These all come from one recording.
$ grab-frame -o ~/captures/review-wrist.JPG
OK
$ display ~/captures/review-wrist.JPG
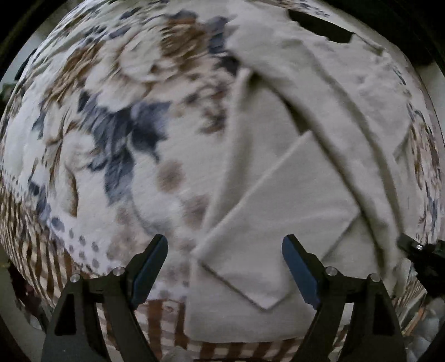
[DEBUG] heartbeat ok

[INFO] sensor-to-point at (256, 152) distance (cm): 13.6
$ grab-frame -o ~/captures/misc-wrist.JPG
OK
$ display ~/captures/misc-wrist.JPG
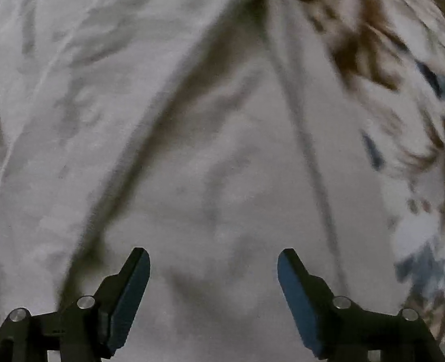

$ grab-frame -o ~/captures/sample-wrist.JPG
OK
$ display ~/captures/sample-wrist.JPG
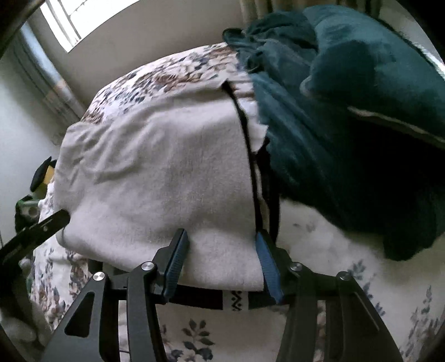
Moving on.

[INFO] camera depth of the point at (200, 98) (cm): 16.3
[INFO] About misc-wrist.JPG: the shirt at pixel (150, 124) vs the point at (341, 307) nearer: point at (341, 307)
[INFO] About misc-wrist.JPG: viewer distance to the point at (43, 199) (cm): 18.6
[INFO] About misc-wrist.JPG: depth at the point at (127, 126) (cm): 18.6
